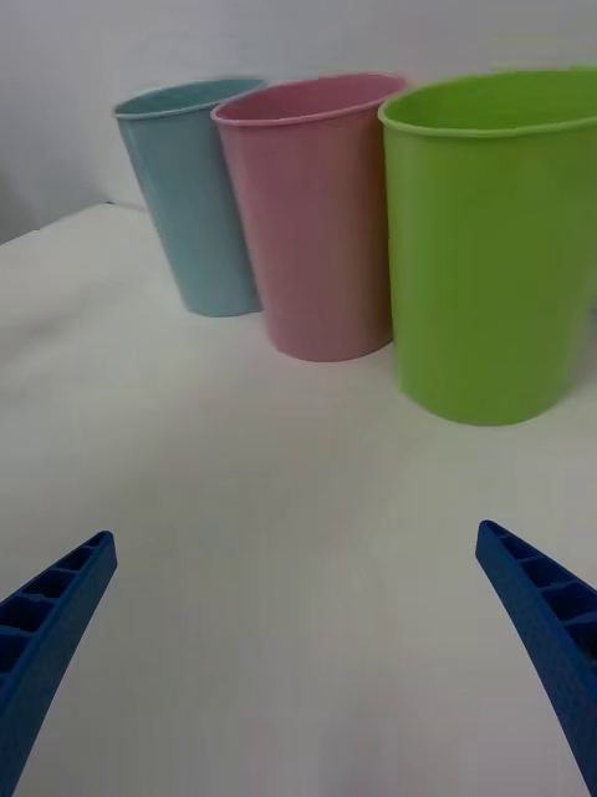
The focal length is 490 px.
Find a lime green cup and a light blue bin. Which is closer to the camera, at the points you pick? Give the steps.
Lime green cup: at (491, 263), depth ≈ 30.4 cm
Light blue bin: at (192, 201), depth ≈ 48.1 cm
Compare the depths: 30.4 < 48.1
Closer: lime green cup
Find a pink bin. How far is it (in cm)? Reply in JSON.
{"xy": [317, 238], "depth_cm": 39.5}
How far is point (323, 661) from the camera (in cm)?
27.8
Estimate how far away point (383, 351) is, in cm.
48.5
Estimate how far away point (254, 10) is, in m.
0.561
